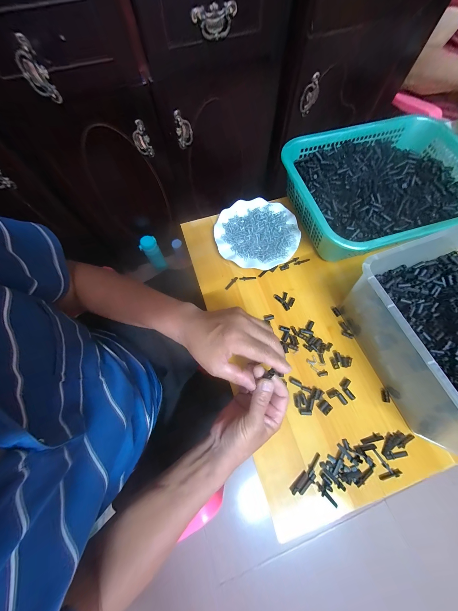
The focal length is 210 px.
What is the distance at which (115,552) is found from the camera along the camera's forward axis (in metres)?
0.253

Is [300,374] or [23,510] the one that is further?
[300,374]

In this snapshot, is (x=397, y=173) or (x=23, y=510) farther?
(x=397, y=173)

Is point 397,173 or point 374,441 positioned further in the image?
point 397,173

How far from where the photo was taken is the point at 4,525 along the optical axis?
15.1cm

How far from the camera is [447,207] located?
0.414 metres

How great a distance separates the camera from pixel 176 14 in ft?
1.258

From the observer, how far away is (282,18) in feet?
1.420

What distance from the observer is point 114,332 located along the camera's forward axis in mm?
440

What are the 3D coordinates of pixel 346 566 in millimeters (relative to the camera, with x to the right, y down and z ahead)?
(522, 1154, 923)

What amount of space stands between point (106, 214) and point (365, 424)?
3.255ft

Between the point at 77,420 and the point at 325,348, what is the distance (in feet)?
1.274

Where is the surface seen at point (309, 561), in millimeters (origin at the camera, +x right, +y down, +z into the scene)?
(373, 1187, 966)

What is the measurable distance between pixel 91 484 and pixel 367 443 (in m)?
0.388

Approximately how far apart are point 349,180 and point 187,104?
0.434m

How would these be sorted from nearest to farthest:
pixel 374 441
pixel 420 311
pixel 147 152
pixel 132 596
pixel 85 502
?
pixel 85 502, pixel 132 596, pixel 374 441, pixel 420 311, pixel 147 152

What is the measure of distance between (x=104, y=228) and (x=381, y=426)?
102.6 centimetres

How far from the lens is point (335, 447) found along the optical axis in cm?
33.7

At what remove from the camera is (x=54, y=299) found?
0.294 metres

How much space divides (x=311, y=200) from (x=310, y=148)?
148mm

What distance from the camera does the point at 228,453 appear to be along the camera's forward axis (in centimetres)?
26.3

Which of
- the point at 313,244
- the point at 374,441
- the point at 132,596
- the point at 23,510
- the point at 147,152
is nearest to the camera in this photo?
the point at 23,510

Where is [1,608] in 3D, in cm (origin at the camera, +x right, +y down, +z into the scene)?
(-14.9, 19.9, 13.7)
